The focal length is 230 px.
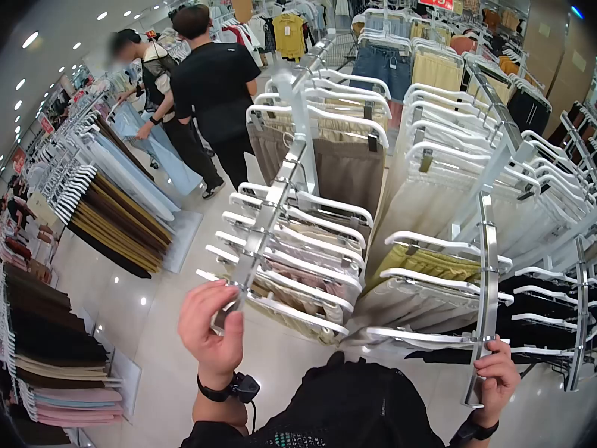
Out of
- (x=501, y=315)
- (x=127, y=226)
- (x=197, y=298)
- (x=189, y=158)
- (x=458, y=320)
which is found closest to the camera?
(x=197, y=298)

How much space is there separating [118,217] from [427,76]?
2235 millimetres

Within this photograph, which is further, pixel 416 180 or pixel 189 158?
pixel 189 158

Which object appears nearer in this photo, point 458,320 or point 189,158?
point 458,320

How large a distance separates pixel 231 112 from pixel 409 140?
1011 mm

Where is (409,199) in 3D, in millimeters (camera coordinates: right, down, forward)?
(273, -61, 518)

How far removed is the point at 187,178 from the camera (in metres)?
1.557

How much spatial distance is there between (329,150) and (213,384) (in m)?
0.523

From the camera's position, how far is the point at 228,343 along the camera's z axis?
24.1cm

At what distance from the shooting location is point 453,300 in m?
0.434

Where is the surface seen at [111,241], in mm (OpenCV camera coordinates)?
(-1219, 107, 1123)

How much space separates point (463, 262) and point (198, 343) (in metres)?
0.568

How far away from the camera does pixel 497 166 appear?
30.1 cm

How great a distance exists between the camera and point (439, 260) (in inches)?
18.33

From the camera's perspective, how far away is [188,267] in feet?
5.636

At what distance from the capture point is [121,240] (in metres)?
1.172

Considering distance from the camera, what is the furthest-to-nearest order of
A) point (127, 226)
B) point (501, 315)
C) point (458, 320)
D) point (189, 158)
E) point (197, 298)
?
point (189, 158) → point (127, 226) → point (458, 320) → point (501, 315) → point (197, 298)

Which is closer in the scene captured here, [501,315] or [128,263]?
[501,315]

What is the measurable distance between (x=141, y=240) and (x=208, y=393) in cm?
142.5

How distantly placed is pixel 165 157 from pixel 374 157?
1430 mm

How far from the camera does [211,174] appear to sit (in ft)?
6.679

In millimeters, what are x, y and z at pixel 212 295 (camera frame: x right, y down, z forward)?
(-104, 85, 253)

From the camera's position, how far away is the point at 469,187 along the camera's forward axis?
16.19 inches
